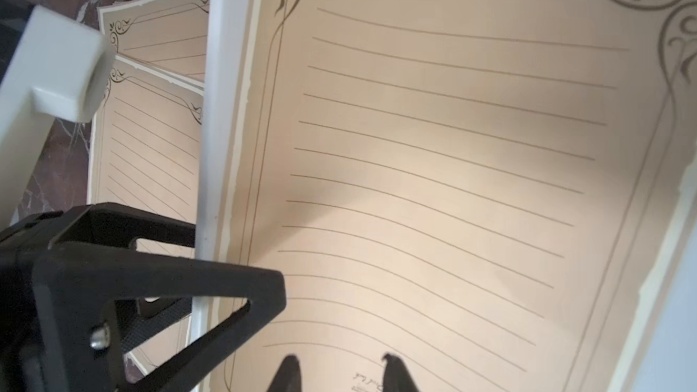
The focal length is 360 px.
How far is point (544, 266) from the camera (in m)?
0.140
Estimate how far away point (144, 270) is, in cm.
11.5
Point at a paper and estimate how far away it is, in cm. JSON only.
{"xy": [485, 98], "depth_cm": 14.7}
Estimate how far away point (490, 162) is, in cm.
14.8
